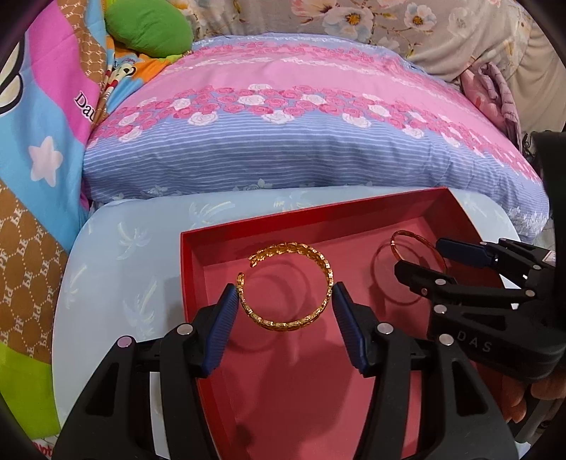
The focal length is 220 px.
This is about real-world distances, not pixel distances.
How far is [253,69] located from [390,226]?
1.280 ft

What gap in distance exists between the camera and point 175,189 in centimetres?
24.1

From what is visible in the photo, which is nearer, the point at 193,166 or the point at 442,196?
the point at 442,196

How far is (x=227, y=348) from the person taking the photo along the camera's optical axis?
13.3cm

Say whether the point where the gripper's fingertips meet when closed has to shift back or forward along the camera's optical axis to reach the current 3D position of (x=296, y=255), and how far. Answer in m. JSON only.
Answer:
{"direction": "forward", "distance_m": 0.043}

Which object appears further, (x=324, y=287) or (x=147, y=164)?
(x=147, y=164)

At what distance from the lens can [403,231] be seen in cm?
18.8

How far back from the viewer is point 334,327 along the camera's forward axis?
0.145 metres

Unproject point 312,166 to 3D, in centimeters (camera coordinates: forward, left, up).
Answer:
(24.5, -3.4, 7.4)

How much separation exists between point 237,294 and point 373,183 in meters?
0.225

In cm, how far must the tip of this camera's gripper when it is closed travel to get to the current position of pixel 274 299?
2.9

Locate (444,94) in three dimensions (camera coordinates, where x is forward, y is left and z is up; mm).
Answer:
(515, -597, 500)

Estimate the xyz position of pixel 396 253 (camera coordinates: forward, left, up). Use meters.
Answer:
(0.174, -0.100, -0.021)

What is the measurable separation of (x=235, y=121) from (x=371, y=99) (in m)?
0.239

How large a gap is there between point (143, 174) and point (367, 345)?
0.909 feet

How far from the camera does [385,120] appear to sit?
26.3 centimetres

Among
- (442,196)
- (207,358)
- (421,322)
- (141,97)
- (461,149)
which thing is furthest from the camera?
(141,97)

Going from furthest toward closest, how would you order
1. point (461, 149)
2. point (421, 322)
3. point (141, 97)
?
point (141, 97) > point (461, 149) > point (421, 322)

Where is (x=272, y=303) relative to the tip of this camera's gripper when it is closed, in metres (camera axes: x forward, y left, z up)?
(0.022, 0.007, -0.019)

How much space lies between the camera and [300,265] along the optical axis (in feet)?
0.554

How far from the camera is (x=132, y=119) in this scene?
9.41 inches

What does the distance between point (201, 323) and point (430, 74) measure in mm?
1215

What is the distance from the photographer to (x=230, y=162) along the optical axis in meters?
0.230

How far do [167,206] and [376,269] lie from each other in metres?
0.209

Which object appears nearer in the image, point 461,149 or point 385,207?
point 385,207

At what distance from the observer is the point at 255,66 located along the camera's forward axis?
14.25 inches

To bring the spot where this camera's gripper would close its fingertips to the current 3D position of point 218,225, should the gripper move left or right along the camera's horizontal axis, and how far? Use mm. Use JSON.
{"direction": "left", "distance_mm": 41}
